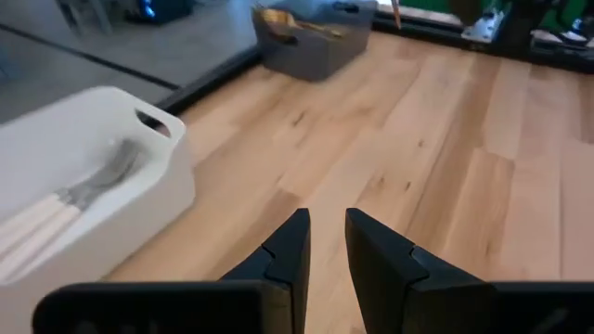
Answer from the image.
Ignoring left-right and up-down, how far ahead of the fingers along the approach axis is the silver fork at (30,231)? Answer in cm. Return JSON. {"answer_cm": 13.4}
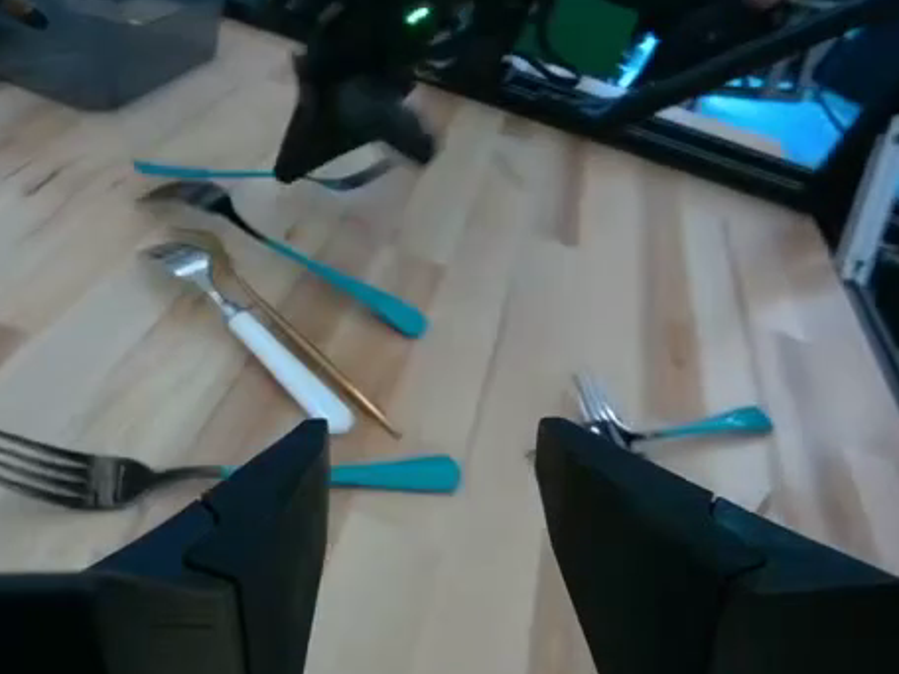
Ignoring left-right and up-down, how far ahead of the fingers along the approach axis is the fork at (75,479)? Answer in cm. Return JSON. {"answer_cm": 12.8}
